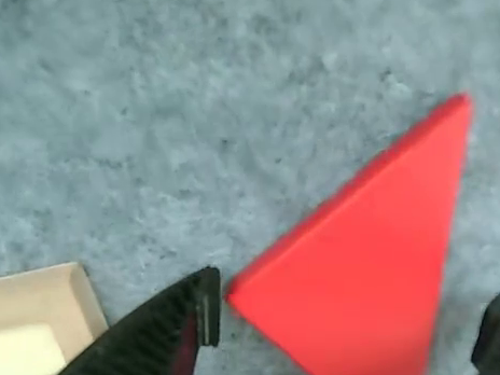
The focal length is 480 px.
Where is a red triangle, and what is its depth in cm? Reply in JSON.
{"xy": [343, 293], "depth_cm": 11.5}
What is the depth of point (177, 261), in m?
0.12
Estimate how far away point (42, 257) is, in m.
0.12
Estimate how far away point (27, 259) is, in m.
0.12
